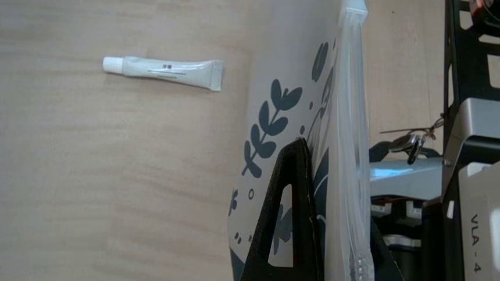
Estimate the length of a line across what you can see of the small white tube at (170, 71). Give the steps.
Actual size ≈ 7.6 cm
Edges: (102, 66), (222, 76)
Apparent size = √((222 − 102)² + (76 − 66)²) = 120 px
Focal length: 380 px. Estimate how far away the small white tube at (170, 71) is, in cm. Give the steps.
Depth = focal length × actual size / apparent size = 380 × 7.6 / 120 = 24.1 cm
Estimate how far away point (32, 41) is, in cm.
24.6
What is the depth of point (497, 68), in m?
0.499
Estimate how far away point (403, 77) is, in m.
1.181
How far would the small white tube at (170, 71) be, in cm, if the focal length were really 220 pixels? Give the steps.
Depth = focal length × actual size / apparent size = 220 × 7.6 / 120 = 13.9 cm
